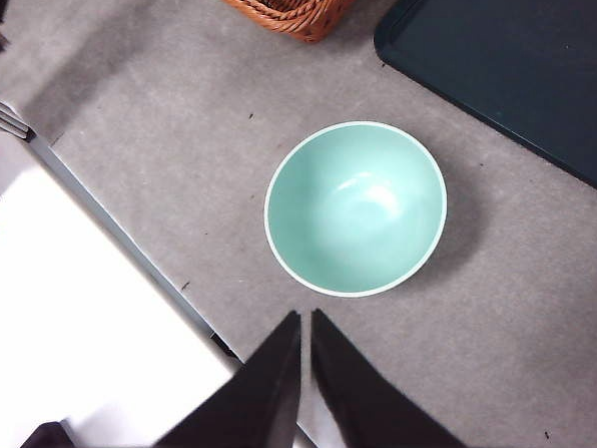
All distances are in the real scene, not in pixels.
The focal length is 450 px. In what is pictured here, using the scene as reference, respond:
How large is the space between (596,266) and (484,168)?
0.314 feet

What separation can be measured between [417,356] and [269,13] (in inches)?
10.82

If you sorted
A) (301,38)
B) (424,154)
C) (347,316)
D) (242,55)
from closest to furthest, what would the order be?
(424,154), (347,316), (301,38), (242,55)

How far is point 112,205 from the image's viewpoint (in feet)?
1.374

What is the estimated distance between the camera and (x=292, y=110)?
1.284 ft

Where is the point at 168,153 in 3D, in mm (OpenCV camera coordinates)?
(-120, -65, 417)

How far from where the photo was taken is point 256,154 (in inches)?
15.33

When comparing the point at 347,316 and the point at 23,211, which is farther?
the point at 23,211

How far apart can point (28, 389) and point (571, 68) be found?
1.642 feet

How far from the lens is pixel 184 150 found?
0.413 meters

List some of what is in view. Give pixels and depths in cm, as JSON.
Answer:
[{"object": "green bowl", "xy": [356, 208], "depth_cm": 34.4}]

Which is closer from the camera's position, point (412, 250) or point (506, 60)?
point (412, 250)

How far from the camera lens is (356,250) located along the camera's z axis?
0.335 meters

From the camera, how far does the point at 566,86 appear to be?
0.325m

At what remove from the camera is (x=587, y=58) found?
1.068 ft

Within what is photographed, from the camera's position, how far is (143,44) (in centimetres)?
46.5

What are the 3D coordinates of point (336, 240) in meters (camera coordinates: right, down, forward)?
(0.029, 0.012, 0.342)

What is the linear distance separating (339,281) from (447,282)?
0.076m
